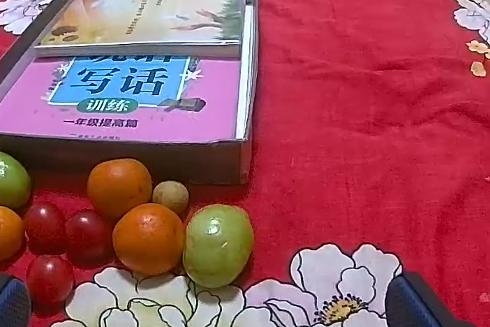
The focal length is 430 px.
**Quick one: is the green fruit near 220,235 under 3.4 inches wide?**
yes

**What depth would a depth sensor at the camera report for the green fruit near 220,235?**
The green fruit near 220,235 appears at a camera distance of 8.8 inches.

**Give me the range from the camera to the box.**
The depth at the box is 10.3 inches.

